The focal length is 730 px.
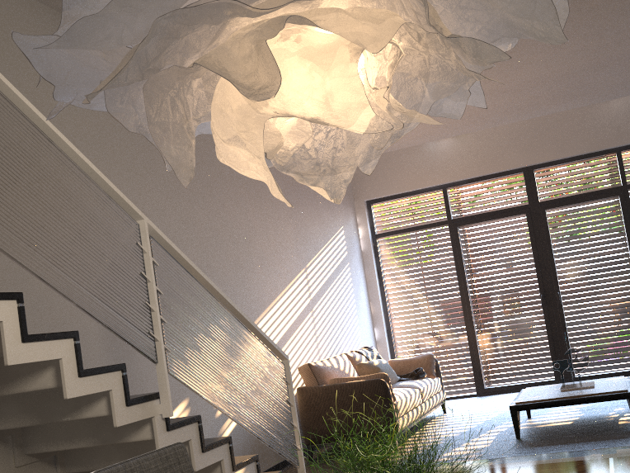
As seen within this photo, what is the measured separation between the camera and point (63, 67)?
1.49 meters

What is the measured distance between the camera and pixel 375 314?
10.1m

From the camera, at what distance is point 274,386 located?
4737 mm

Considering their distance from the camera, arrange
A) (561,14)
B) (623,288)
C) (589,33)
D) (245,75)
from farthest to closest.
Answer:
(623,288) → (589,33) → (561,14) → (245,75)

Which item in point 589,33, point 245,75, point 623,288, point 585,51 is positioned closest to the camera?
point 245,75

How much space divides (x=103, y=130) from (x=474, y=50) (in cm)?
429

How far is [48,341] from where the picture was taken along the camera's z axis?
3.04 m

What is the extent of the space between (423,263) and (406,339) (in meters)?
1.08

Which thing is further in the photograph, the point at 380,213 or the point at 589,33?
the point at 380,213

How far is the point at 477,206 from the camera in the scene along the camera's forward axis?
985cm

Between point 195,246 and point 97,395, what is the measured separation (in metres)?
2.71

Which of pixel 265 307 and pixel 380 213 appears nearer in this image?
pixel 265 307

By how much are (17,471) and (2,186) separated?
178 cm

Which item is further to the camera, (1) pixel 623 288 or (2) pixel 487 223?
(2) pixel 487 223

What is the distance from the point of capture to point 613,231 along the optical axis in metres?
9.18

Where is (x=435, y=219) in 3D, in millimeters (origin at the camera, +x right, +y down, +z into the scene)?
(1675, -227, 10054)

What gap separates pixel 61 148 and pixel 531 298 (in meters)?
7.45

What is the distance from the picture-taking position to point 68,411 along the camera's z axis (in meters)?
3.49

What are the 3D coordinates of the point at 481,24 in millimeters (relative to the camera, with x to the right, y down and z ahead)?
(354, -448, 1550)

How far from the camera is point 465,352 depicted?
385 inches

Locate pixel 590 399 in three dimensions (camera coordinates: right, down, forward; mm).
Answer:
(2324, 1372, 5999)

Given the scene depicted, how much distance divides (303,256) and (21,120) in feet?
17.3

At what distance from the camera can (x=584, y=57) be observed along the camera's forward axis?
23.2 feet
